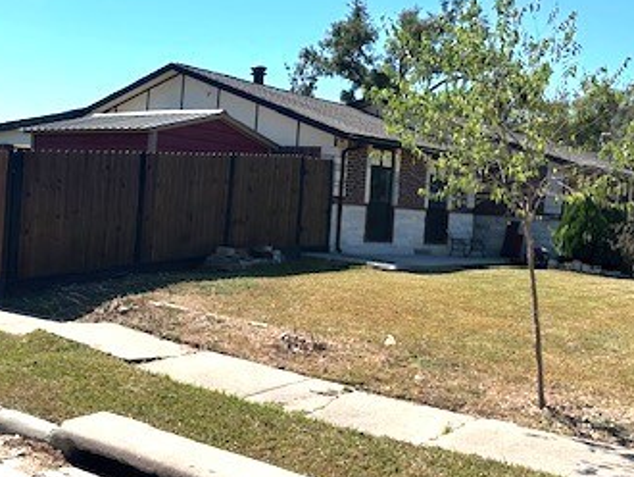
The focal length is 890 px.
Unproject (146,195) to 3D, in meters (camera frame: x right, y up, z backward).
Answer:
(-2.75, 0.70, -14.17)

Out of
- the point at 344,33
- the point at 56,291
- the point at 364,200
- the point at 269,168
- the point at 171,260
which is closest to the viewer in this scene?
the point at 56,291

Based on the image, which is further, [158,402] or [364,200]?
[364,200]

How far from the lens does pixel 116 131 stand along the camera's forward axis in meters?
19.5

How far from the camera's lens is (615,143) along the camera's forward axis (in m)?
7.61

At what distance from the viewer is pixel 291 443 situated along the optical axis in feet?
20.3

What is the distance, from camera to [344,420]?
7.04m

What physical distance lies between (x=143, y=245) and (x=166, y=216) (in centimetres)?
75

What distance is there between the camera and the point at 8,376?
7431 millimetres

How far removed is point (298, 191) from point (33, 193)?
7683 millimetres

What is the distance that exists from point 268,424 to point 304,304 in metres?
5.64

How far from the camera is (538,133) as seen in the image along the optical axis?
25.1 ft

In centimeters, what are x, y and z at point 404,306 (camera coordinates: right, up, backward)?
(120, -94, -1267)

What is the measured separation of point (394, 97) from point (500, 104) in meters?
0.90

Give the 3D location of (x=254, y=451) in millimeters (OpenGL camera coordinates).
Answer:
(-424, -1414, -6009)

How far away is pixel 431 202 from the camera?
23433 mm

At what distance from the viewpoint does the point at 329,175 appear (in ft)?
65.4

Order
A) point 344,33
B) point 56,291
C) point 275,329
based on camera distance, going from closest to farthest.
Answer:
point 275,329 → point 56,291 → point 344,33

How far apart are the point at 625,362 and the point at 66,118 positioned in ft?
62.1

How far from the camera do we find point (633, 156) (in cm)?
744

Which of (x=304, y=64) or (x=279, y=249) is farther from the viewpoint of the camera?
(x=304, y=64)

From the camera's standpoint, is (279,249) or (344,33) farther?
(344,33)

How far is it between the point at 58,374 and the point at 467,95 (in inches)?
167
